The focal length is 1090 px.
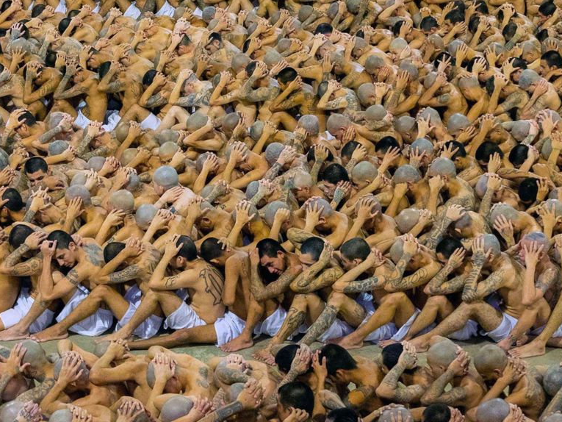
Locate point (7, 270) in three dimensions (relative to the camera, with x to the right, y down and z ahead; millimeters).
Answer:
(-1763, 383, 6949)

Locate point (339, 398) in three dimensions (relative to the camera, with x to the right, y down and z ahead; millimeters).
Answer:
(293, 963, 5738)

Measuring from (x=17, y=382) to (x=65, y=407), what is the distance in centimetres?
39

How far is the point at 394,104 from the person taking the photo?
30.5ft

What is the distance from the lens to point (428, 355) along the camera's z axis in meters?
6.01

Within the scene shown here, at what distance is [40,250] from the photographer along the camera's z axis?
23.0ft

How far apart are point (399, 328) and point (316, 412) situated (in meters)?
1.73

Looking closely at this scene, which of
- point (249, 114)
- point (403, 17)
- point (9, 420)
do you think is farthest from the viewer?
point (403, 17)

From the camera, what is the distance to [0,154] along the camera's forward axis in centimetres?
779

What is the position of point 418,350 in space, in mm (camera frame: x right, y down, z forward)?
(742, 757, 6095)

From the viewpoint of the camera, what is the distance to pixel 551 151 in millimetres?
8325

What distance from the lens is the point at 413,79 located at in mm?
9441

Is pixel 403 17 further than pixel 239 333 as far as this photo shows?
Yes

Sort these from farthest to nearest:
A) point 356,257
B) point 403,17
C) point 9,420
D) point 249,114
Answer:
point 403,17 → point 249,114 → point 356,257 → point 9,420

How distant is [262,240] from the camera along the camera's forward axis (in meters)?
6.98

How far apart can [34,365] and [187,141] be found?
3.17 metres

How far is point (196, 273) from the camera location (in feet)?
22.8

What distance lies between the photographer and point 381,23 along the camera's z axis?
11219mm

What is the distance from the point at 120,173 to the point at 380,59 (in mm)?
3001

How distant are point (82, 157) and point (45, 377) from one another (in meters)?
2.80

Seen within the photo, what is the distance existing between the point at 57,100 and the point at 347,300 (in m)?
3.86

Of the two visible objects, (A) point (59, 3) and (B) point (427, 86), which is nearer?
(B) point (427, 86)
